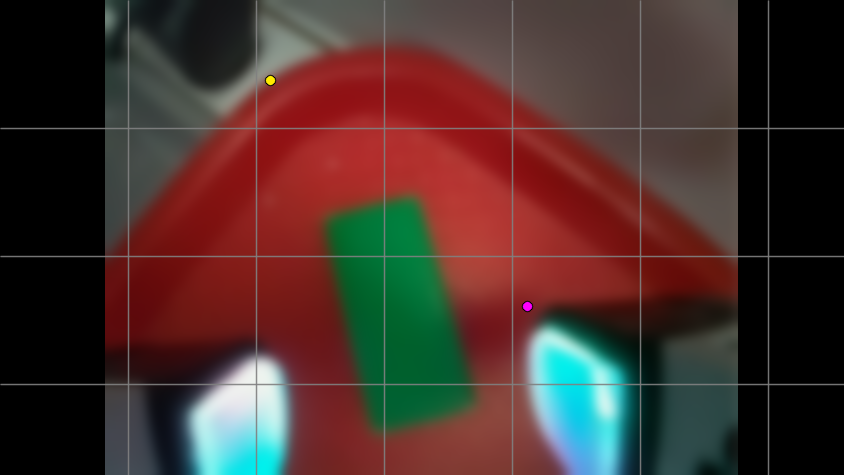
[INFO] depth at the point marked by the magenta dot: 10 cm
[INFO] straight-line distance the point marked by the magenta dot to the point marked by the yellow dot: 11 cm
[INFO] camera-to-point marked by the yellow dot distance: 10 cm
